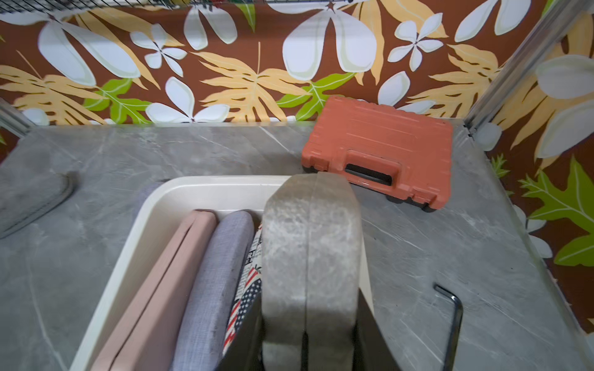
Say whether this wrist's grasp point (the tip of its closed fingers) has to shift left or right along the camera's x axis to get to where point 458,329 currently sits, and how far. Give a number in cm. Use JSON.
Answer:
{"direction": "right", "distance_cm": 23.3}

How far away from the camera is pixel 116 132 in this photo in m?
0.535

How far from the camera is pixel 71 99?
1.711ft

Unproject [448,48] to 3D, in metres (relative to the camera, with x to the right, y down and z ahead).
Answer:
(0.297, -0.248, 0.404)

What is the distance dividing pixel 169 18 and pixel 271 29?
185mm

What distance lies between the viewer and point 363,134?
419 mm

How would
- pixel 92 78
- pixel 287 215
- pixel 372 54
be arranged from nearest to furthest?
pixel 287 215, pixel 372 54, pixel 92 78

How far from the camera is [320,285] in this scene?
67 mm

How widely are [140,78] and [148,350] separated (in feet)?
1.713

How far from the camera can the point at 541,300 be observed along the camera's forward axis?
1.030ft

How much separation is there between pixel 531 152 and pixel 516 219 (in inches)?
5.17

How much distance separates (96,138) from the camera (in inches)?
20.74

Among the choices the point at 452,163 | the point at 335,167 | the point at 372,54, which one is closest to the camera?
the point at 335,167

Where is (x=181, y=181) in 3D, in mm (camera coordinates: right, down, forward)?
(-129, -4, 235)

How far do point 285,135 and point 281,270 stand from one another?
0.457 m

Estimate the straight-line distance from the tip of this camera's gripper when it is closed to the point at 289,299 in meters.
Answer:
0.029

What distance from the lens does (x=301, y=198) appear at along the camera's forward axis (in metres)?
0.069

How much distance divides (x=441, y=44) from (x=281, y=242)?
512 mm

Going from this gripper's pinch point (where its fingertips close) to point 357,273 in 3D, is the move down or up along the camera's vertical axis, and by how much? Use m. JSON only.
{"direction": "up", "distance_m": 0.024}

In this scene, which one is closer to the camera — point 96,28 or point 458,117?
point 96,28

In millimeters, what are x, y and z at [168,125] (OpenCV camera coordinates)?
(-336, -147, 551)

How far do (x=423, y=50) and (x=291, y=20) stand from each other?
10.32 inches

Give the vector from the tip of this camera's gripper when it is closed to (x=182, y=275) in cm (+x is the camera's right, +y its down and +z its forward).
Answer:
(-11.1, 3.1, 10.7)

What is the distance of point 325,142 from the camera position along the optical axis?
1.355 feet

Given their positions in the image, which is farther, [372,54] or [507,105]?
[507,105]

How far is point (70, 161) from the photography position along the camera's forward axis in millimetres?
492

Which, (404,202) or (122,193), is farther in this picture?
(122,193)
